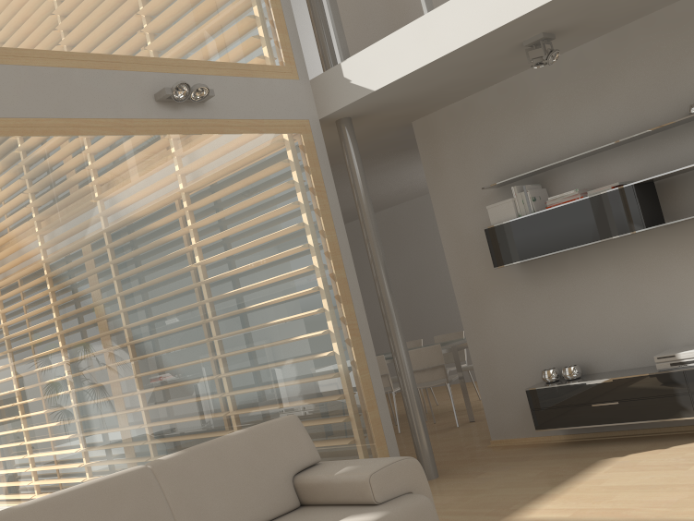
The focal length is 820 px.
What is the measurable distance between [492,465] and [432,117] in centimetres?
273

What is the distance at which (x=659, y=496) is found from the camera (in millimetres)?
4185

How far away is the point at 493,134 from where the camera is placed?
6.19 m

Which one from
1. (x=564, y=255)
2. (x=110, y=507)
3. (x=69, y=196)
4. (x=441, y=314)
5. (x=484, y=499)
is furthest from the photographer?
(x=441, y=314)

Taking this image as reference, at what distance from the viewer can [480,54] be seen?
5.25 m

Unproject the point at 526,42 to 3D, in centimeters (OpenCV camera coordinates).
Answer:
(114, -139, 516)

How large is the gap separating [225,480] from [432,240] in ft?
26.8

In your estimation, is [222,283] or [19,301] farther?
[222,283]

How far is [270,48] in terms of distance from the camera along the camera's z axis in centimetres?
576

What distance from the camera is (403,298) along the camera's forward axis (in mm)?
12130

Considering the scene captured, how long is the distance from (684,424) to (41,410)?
3988 millimetres

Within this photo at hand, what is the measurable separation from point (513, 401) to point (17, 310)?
378 cm

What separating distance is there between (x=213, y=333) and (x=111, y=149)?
123 cm

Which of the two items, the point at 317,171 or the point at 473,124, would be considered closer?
the point at 317,171

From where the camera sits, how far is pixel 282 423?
4131mm

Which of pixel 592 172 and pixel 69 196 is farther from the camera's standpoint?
pixel 592 172

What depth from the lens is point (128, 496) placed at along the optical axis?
3457mm

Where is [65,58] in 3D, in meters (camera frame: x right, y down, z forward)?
(-1.60, -1.14, 4.64)

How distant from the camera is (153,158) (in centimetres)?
490

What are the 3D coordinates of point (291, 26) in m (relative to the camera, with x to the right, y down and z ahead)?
(-0.41, -1.71, 5.94)

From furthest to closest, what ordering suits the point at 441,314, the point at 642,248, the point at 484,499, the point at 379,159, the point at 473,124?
the point at 441,314 > the point at 379,159 > the point at 473,124 > the point at 642,248 > the point at 484,499

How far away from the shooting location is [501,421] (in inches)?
254

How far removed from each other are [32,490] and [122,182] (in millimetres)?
1728
